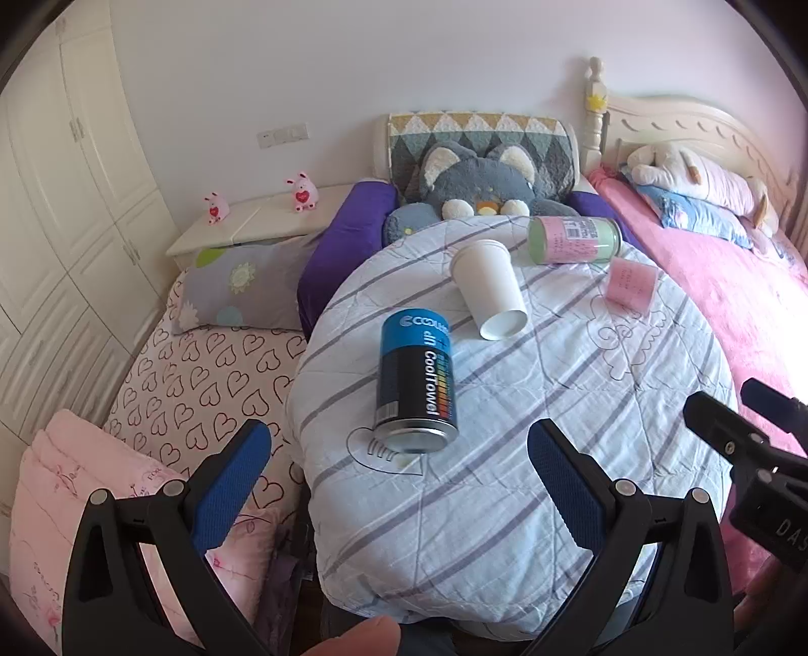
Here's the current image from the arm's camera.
The white paper cup near (481,267) — real length, in cm? Approximately 10.9 centimeters.
Please compute the straight-line distance between the grey plush toy near (461,183) and the heart-print sheet near (189,390). Use cm. approx 110.6 centimeters
